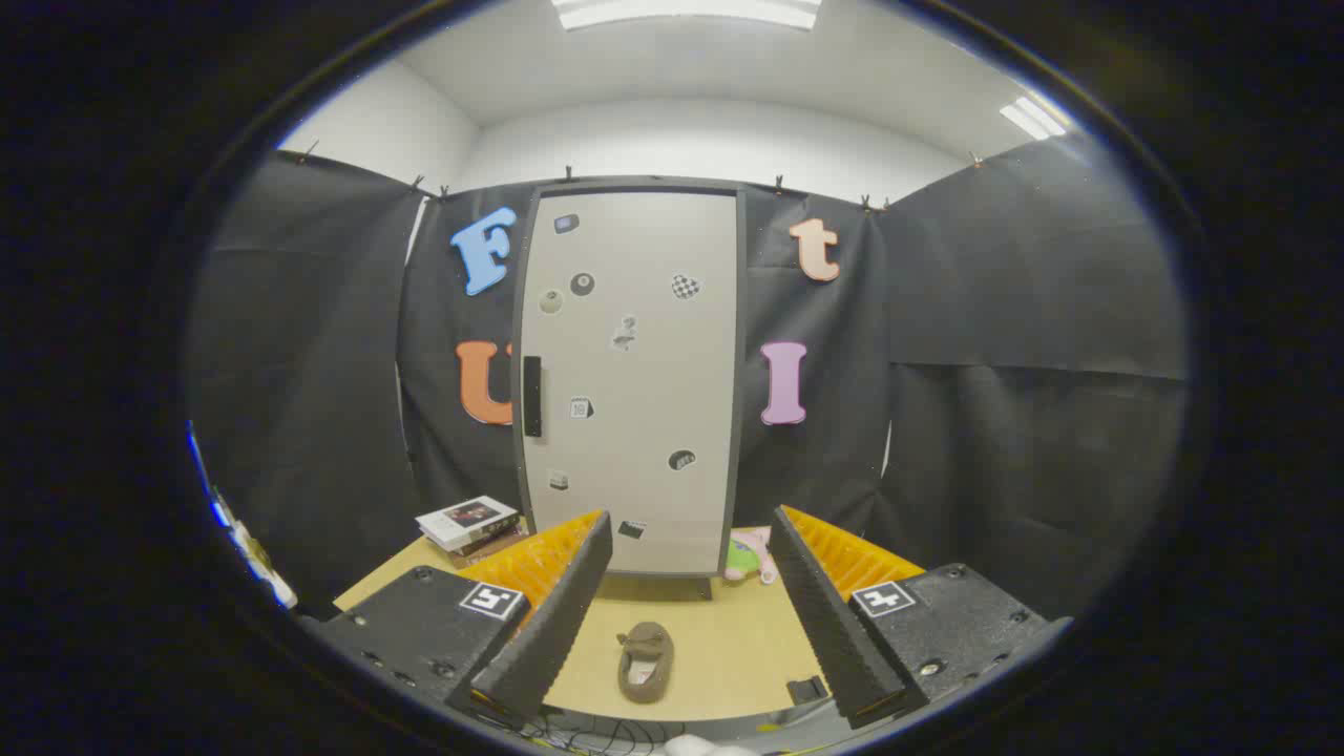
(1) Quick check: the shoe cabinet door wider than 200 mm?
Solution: Yes.
